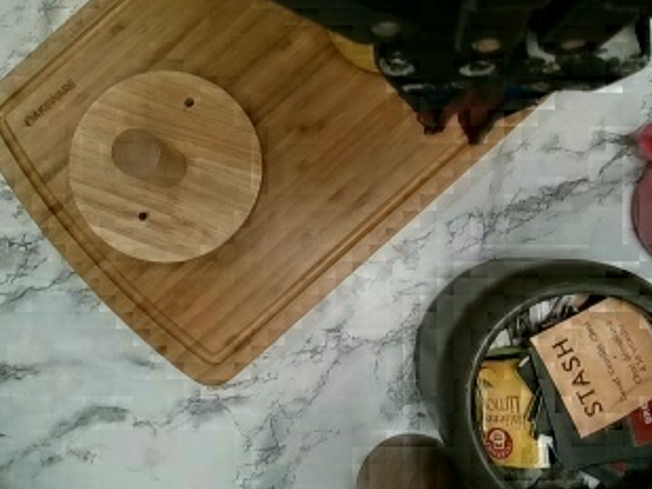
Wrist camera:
Input: What is the distance between the camera and the spot at pixel (237, 235)?
Output: Roughly 50.7 cm.
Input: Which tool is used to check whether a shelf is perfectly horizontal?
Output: A spirit level
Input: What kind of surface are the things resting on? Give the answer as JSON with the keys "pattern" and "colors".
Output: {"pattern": "marble", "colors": ["white", "gray"]}
Input: From where this photo was taken, how far away is the spot at pixel (465, 258)?
Output: Roughly 52.4 cm.
Input: The round pale-wood lid at pixel (165, 167): less than 90 cm from camera? Answer yes or no.
Output: Yes.
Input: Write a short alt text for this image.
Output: Round wooden lid on a cutting board beside a dark container of tea packets.
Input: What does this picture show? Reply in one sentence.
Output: A top-down view shows a bamboo cutting board with a round wooden lid on it, a dark round container of tea packets nearby, and part of a black gripper at the top edge.
Input: Identify whichever of the black tea container at pixel (572, 380) and the cutting board at pixel (323, 171) lies farther from the camera.
Output: The cutting board.
